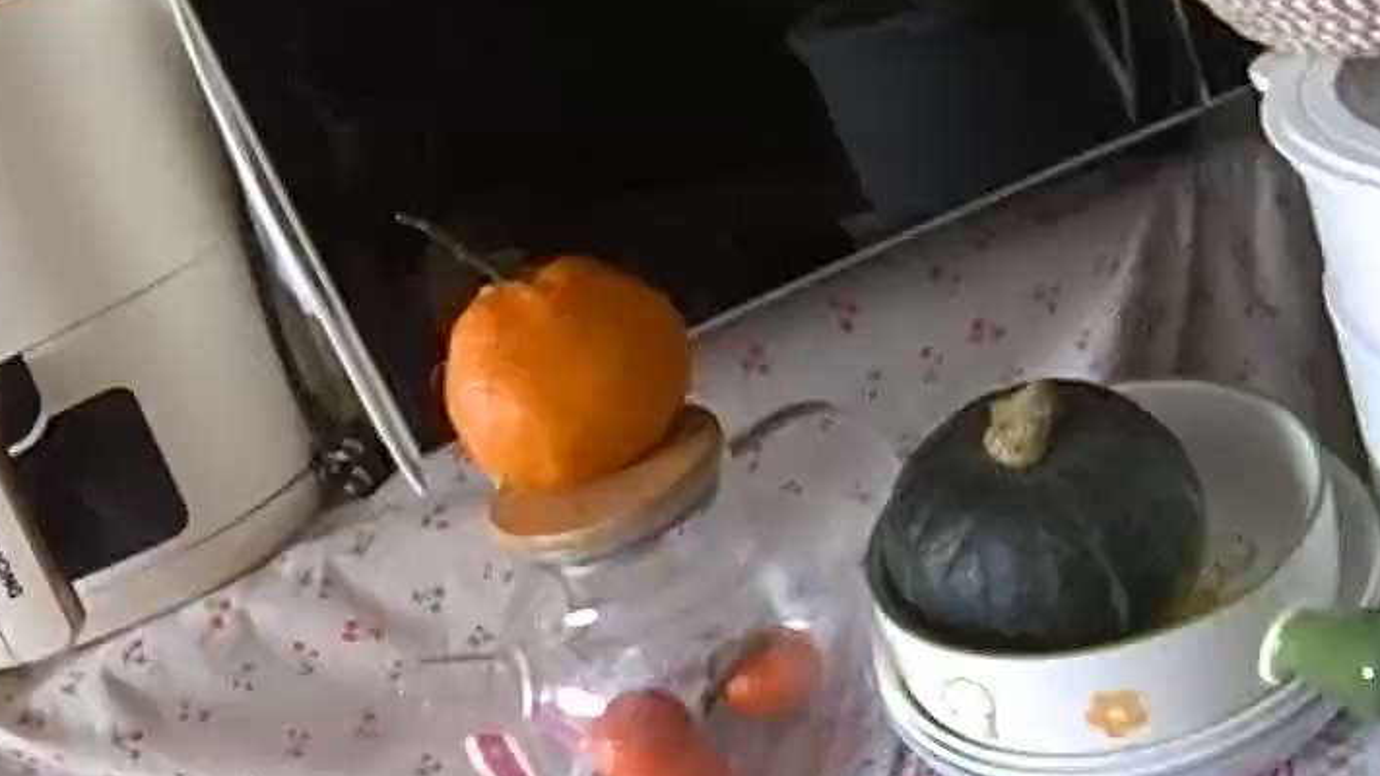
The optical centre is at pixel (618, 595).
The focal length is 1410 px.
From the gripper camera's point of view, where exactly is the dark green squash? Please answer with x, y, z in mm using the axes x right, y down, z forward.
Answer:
(125, -24, 404)
